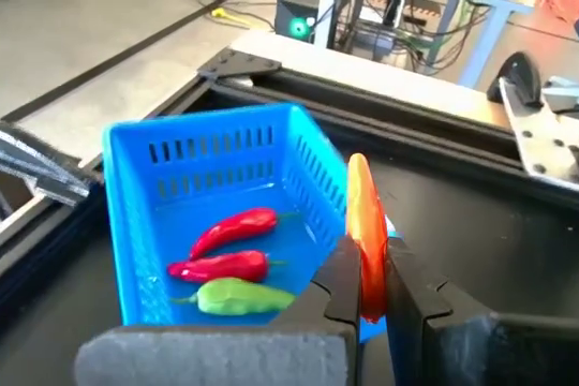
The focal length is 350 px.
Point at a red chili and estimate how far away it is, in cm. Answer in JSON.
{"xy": [246, 264], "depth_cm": 18.9}
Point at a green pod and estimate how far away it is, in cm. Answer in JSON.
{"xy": [229, 296], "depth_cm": 17.5}
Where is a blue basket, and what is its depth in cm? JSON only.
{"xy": [201, 166], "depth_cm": 22.0}
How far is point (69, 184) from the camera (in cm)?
19.4
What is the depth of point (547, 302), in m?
0.222
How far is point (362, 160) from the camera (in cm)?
11.9
